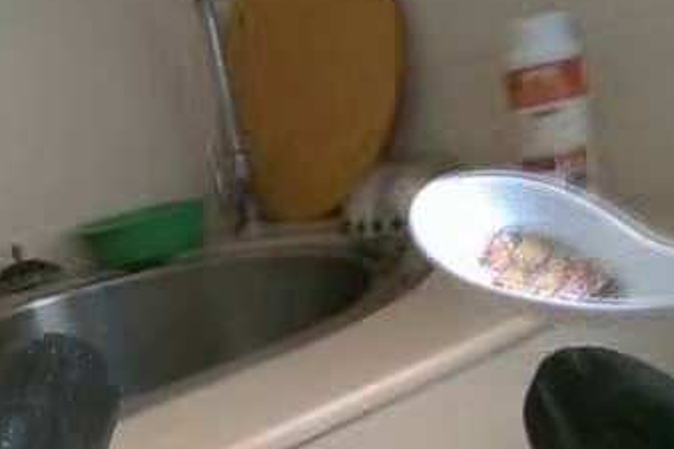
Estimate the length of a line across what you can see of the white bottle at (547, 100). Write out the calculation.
True span ≈ 4.9 cm
Edges: (510, 105), (589, 96)
Span in the image = √((589 − 510)² + (105 − 96)²) = 80 px
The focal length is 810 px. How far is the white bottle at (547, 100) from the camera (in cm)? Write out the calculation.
Distance = focal length × true span ÷ span in the image = 810 × 4.9 ÷ 80 = 49.6 cm
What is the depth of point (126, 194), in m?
0.869
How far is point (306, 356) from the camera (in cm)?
37.7
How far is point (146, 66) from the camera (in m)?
0.869
